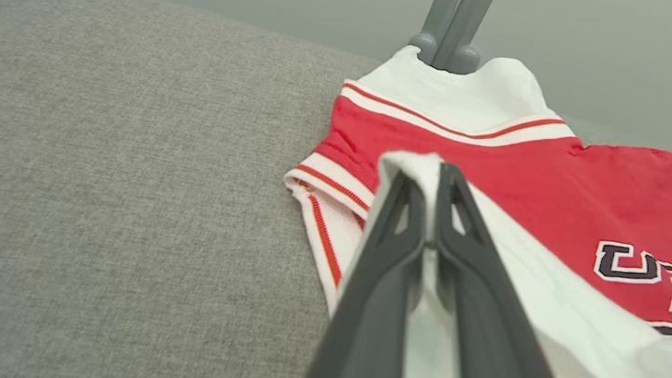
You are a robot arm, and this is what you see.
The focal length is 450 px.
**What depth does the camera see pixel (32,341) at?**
About 15.1 centimeters.

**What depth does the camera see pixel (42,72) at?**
About 22.4 centimeters.

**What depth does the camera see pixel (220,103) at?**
About 23.5 centimeters.

